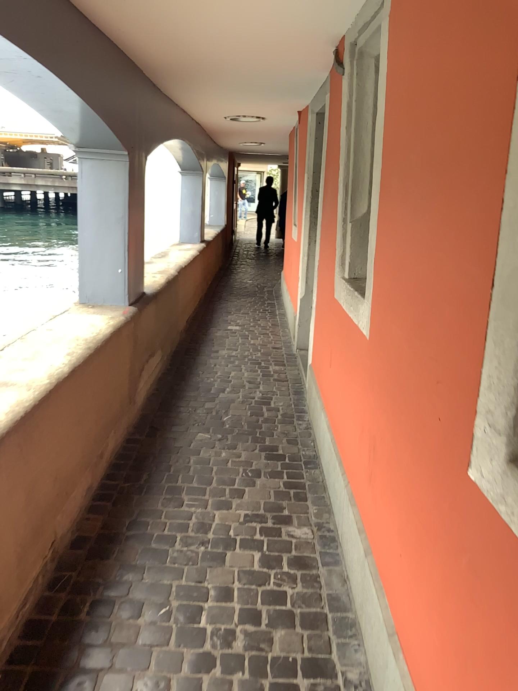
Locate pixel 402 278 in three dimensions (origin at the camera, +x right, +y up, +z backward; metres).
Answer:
(0.38, 0.16, -1.53)

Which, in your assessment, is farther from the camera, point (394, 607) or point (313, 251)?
point (313, 251)

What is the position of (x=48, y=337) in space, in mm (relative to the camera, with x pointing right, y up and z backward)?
(-946, 2, -2605)

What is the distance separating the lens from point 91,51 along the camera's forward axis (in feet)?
7.85

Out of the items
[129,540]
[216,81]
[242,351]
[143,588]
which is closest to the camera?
[143,588]

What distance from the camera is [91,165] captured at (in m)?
3.16

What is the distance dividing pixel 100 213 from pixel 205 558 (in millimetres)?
2016

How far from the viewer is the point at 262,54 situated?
2846 mm

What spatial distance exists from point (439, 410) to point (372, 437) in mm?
642

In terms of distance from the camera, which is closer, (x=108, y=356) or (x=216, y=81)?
(x=108, y=356)

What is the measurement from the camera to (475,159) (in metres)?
1.04

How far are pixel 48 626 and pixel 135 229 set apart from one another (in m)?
2.36

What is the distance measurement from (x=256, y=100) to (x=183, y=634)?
3.70 metres

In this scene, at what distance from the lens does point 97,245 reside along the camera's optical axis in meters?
3.31

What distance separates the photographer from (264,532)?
7.73 feet

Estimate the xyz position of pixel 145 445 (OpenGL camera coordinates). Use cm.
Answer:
(-60, -57, -307)

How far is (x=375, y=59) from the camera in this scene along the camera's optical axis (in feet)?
6.99

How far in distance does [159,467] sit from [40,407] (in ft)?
3.30

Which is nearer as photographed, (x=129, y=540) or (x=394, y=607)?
(x=394, y=607)

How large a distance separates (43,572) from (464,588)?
1.55 metres

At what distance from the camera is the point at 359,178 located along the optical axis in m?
2.46

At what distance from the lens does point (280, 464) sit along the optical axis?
293 cm

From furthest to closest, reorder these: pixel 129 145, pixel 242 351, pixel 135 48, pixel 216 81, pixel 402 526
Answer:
pixel 242 351 → pixel 216 81 → pixel 129 145 → pixel 135 48 → pixel 402 526
